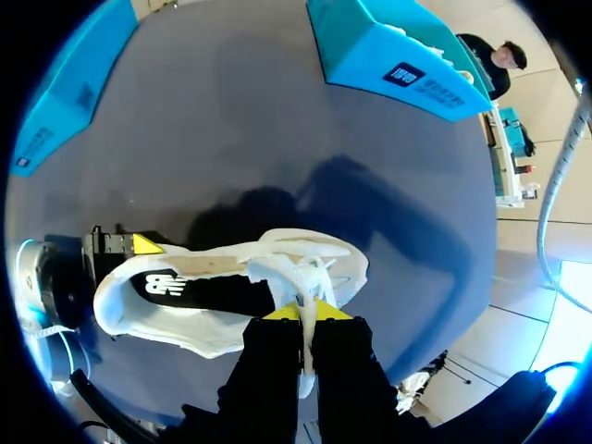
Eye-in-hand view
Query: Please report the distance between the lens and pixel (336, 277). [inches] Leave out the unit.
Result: 7.2
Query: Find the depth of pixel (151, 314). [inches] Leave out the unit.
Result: 5.5
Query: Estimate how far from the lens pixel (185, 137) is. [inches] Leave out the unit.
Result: 7.4
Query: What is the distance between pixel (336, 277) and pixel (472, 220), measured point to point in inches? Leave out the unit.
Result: 17.9
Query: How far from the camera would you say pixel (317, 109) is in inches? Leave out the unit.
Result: 9.4
